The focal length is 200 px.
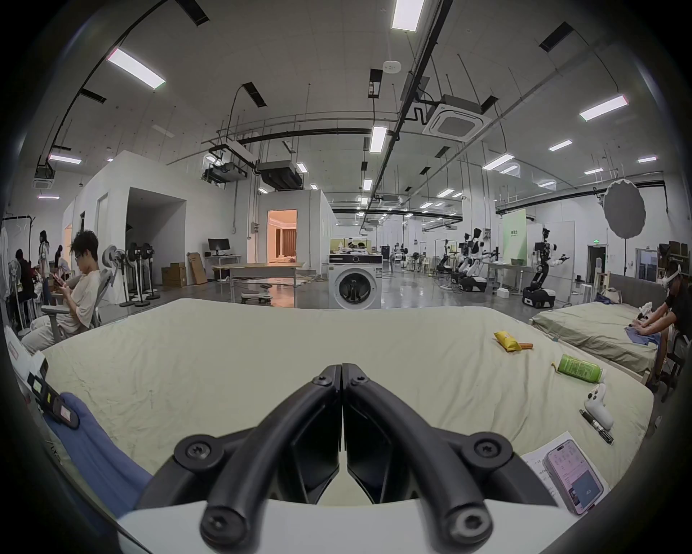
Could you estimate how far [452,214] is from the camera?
8020mm

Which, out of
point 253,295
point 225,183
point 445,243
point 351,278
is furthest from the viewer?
point 445,243

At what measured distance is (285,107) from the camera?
14.919 feet

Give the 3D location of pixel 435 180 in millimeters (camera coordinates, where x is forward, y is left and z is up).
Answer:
(7954, -4012, 4339)

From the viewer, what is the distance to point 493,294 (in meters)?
4.128

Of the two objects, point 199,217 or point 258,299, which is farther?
point 199,217

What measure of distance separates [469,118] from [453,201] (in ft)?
20.610

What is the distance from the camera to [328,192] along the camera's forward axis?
9306 millimetres

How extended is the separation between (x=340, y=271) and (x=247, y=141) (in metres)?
4.444

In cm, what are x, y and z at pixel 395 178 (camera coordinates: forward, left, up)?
(877.3, -232.7, 467.8)

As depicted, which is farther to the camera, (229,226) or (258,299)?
(229,226)

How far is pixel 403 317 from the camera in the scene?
934 mm

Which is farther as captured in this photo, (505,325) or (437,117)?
(437,117)

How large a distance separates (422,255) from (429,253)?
0.415m

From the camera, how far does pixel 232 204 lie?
611.6 cm

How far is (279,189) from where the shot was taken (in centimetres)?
664.7

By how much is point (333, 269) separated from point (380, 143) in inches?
143.58

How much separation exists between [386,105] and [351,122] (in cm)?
127.7

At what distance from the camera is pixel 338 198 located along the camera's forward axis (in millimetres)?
9205

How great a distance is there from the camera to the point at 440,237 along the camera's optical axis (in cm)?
798.2

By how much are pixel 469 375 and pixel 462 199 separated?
7932mm

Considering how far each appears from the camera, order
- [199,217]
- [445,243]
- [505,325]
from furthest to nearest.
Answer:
1. [445,243]
2. [199,217]
3. [505,325]

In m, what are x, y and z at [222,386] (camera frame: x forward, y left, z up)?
(0.383, 0.294, -0.259)
